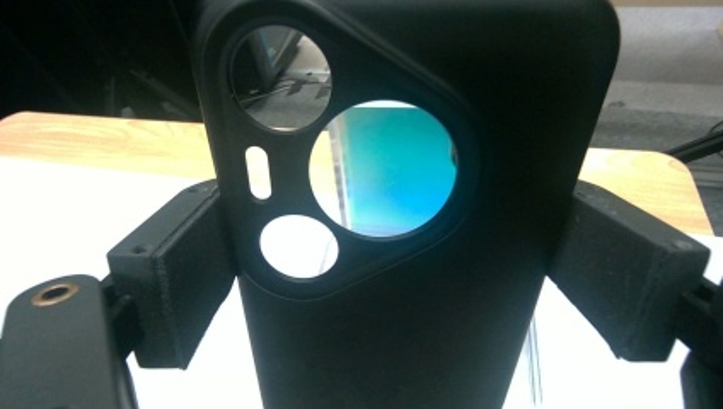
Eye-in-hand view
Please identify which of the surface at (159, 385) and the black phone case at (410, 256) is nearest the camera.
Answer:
the black phone case at (410, 256)
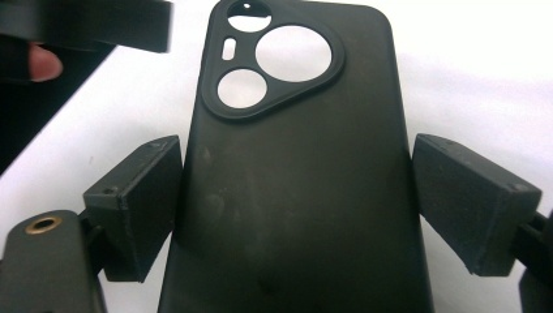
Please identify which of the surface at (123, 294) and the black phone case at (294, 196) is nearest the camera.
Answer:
the black phone case at (294, 196)
